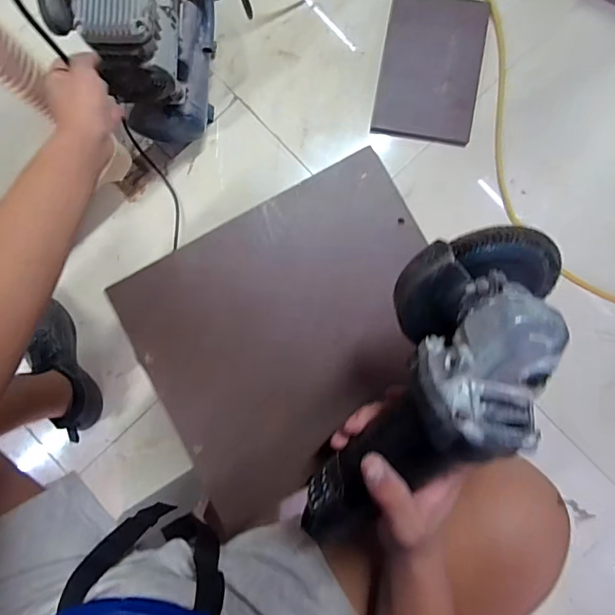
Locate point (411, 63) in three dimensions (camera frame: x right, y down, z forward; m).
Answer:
(0.215, -0.518, 0.970)

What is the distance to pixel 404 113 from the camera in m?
0.972

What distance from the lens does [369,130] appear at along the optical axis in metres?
0.984

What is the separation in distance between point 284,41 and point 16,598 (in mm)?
1005

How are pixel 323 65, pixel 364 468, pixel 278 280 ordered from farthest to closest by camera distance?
pixel 323 65 → pixel 278 280 → pixel 364 468

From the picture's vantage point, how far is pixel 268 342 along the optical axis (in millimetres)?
431

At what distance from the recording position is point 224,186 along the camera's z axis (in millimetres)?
940

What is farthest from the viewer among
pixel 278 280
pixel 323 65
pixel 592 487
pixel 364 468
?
pixel 592 487

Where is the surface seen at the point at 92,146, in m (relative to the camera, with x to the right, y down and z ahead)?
(-0.206, -0.154, 0.411)

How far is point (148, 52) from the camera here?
616 millimetres

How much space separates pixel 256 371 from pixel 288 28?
82.2 centimetres

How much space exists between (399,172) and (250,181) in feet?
1.038

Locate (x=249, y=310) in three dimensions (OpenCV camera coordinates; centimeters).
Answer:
(-5.6, 0.2, 42.7)

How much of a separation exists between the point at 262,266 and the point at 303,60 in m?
0.685

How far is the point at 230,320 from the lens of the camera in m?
0.424

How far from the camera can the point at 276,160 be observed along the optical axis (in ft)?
3.084

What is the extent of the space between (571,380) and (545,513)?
0.817 meters

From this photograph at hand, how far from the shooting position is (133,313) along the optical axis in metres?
0.436

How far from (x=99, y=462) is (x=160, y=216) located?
0.524 metres

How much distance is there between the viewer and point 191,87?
82.3cm

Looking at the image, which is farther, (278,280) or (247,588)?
(247,588)

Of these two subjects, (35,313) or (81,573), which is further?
(81,573)

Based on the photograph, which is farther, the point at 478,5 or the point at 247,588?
the point at 478,5
